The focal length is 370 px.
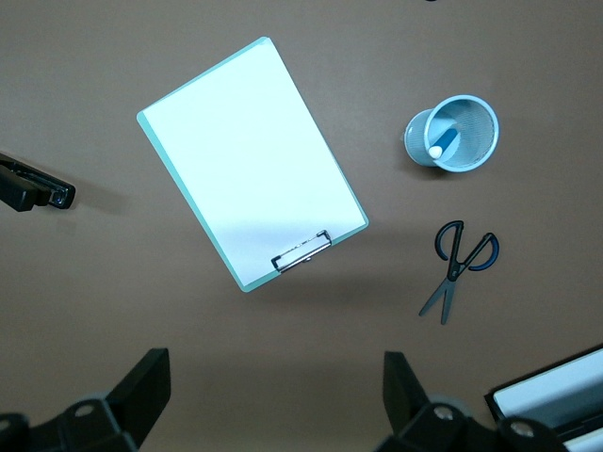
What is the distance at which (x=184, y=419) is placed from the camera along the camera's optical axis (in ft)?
1.981

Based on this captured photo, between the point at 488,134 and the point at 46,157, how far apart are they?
24.22 inches

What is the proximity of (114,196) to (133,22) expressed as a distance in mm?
249

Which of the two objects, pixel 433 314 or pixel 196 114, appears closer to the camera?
pixel 196 114

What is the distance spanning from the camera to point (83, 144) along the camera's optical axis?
534 mm

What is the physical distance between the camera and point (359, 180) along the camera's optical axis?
21.12 inches

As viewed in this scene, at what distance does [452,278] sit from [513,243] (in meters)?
0.104

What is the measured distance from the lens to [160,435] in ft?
1.999

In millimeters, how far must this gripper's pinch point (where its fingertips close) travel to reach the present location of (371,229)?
404

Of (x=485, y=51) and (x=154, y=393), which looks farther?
(x=485, y=51)

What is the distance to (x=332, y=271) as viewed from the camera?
22.02 inches

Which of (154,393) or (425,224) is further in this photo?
(425,224)

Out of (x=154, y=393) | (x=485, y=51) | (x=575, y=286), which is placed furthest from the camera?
(x=575, y=286)

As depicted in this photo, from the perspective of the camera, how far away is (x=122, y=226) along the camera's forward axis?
21.74 inches

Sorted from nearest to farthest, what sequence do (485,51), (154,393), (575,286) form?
(154,393)
(485,51)
(575,286)

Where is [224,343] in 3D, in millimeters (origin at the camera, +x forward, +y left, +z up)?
(581, 126, -185)

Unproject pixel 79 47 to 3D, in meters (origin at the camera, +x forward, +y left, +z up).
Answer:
(0.512, 0.318, 0.256)

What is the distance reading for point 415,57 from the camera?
0.508m

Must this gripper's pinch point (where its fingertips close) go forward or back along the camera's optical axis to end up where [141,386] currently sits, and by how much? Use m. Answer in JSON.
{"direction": "back", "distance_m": 0.041}

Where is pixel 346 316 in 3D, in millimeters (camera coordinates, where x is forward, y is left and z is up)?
(571, -66, -140)

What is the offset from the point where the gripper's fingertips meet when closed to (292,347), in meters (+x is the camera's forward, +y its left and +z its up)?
(0.416, 0.007, -0.131)

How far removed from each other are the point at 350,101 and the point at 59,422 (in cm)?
49.8

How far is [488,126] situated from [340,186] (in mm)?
205

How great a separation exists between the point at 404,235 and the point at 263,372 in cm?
31.3

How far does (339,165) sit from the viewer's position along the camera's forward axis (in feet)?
1.750

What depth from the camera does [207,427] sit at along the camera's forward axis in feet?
1.986

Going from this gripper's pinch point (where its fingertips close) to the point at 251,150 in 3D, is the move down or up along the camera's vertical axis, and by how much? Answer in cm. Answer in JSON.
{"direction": "up", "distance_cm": 17.2}
